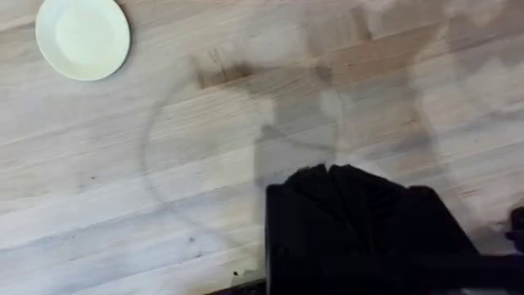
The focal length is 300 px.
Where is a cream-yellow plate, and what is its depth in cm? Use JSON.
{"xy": [83, 25], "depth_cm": 37.7}
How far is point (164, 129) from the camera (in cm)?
40.4
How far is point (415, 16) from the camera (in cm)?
39.1
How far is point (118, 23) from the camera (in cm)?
37.5
